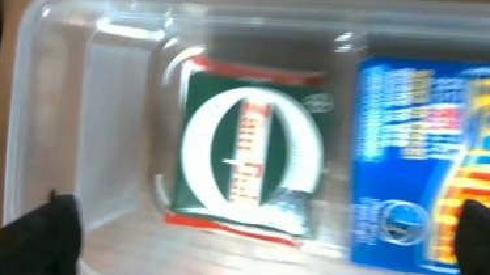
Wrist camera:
How far ahead along the tool axis is the container seen at x=109, y=38 from the TCP (centimetres)?
17.7
Q: lateral offset of the container seen at x=109, y=38 from the end effector's fingertips. In centimetres, please. Positive means left.
9.9
